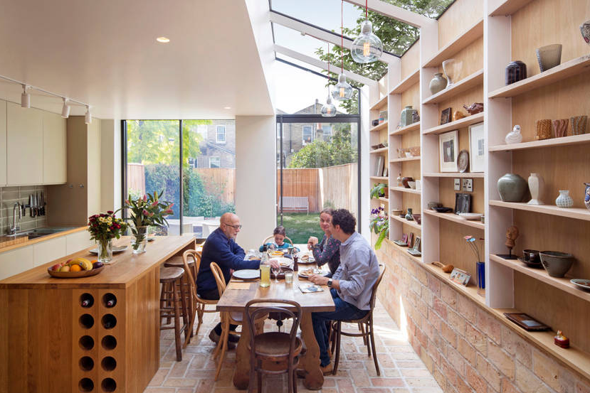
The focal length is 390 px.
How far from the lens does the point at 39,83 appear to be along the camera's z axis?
4141 mm

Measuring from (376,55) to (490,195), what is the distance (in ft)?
3.97

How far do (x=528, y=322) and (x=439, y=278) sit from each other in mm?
1066

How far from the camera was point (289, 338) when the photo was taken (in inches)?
112

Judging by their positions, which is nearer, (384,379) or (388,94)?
(384,379)

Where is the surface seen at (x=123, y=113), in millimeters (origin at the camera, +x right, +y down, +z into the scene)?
(-2687, -1307, 6221)

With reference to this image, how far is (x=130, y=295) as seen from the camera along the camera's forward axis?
2.76 metres

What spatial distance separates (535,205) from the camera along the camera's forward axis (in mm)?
1829

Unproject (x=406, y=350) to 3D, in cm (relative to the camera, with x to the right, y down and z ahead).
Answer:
(107, 148, 375)

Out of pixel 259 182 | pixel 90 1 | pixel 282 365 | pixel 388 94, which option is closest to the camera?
pixel 90 1

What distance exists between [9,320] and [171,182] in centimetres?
441

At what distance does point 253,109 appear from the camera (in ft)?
19.2

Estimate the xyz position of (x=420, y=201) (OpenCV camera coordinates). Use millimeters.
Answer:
(1257, 50, 3895)

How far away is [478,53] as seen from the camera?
2.64 meters

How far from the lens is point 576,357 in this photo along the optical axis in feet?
5.33

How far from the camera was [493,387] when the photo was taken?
2.21 meters

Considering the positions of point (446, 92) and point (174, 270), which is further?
point (174, 270)

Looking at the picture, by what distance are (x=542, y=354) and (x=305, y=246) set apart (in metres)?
5.10

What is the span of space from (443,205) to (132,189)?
18.0ft

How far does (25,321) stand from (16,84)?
2727mm

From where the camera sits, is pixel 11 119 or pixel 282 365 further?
pixel 11 119

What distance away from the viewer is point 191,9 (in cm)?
234

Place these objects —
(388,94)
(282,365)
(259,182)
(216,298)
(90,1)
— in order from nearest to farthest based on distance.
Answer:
(90,1)
(282,365)
(216,298)
(388,94)
(259,182)
